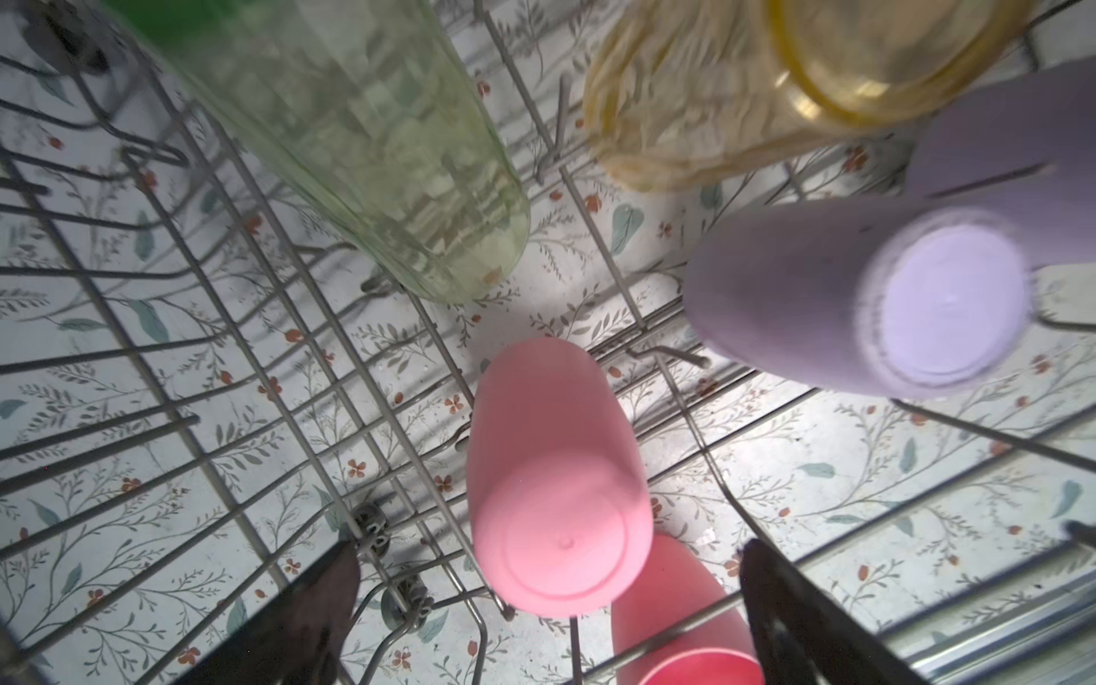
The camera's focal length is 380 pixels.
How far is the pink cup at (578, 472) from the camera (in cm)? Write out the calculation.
Real size ≈ 5.8 cm
Edge pixels: (468, 493), (640, 461)
Size in the image = sqrt((640 - 468)^2 + (493 - 461)^2) = 175 px
Distance = focal length * real size / size in the image = 380 * 5.8 / 175 = 12.6 cm
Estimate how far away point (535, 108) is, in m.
0.244
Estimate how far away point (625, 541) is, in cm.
12.5
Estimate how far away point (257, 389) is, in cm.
26.9
